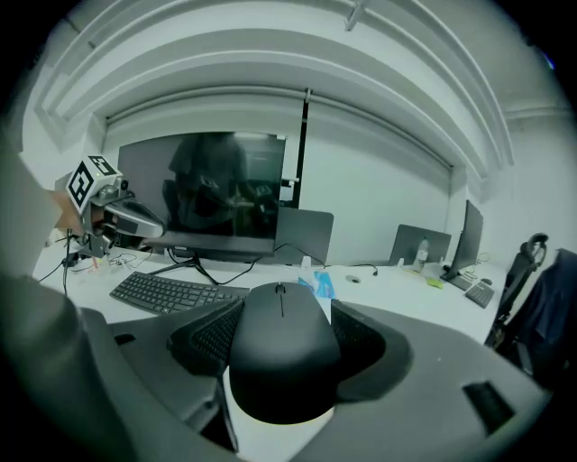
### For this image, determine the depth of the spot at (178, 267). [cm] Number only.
42.5

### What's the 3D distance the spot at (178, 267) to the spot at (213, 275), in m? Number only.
0.145

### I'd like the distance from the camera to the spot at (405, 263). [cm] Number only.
65.3

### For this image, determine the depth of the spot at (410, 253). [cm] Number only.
63.8

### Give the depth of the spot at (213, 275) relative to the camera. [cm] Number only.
44.2

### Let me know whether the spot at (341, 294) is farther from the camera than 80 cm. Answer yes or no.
no

